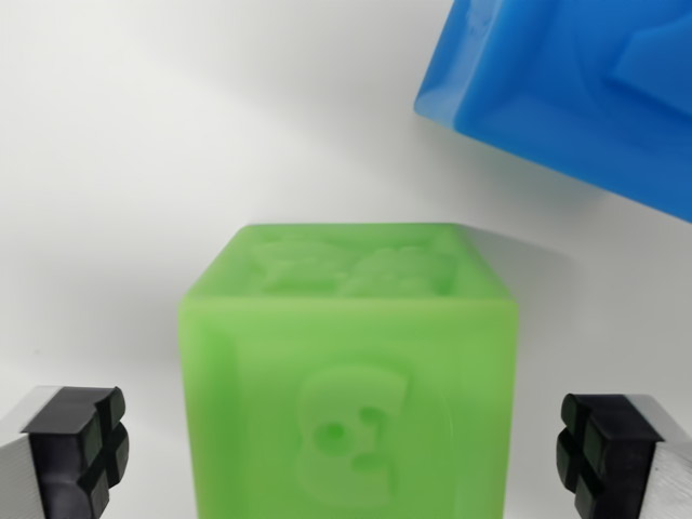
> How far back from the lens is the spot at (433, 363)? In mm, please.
90 millimetres
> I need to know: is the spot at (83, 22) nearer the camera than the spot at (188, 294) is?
no
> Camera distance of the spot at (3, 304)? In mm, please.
141 millimetres
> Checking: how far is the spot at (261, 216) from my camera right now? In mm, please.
134 millimetres
